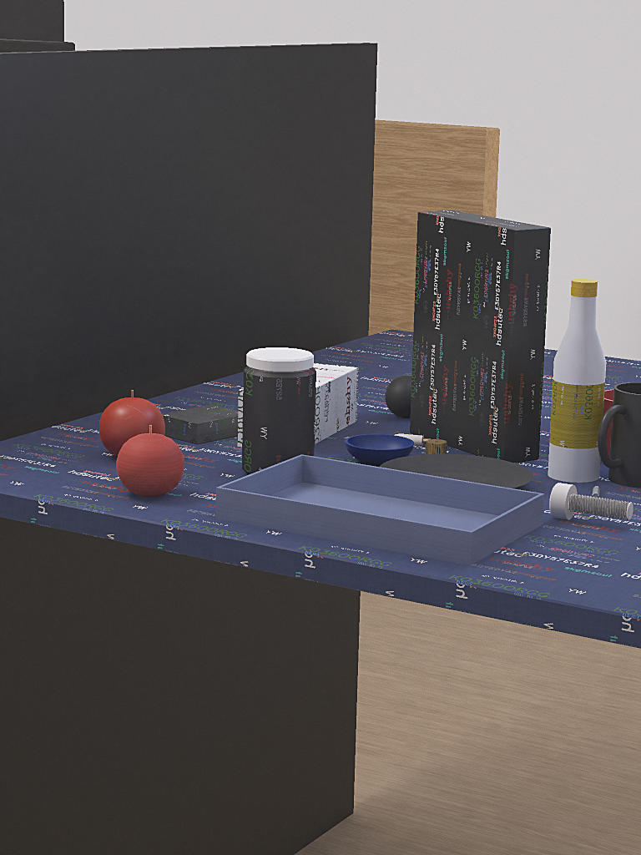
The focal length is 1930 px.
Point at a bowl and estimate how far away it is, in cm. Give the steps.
Position in the image: (378, 447)
Opposite edges: (347, 449), (411, 449)
Size in the image = 411 - 347 = 64 px
Actual size: about 7.6 cm
Distance = focal length * actual size / size in the image = 1930 * 7.6 / 64 = 229.2 cm
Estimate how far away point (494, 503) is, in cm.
208.0
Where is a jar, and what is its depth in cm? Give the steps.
Position in the image: (277, 407)
Opposite edges: (278, 462), (280, 347)
Size in the image = sqrt((280 - 278)^2 + (462 - 347)^2) = 115 px
Actual size: about 13.5 cm
Distance = focal length * actual size / size in the image = 1930 * 13.5 / 115 = 226.6 cm
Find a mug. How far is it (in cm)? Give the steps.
Position in the image: (623, 436)
Opposite edges: (619, 384), (619, 484)
Size in the image = 484 - 384 = 100 px
Actual size: about 11.8 cm
Distance = focal length * actual size / size in the image = 1930 * 11.8 / 100 = 227.7 cm
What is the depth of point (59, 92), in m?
2.450
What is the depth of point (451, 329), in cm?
236.8
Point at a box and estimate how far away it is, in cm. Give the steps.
Position in the image: (480, 333)
Opposite edges: (472, 454), (484, 215)
Size in the image = sqrt((484 - 472)^2 + (454 - 215)^2) = 239 px
Actual size: about 28.9 cm
Distance = focal length * actual size / size in the image = 1930 * 28.9 / 239 = 233.4 cm
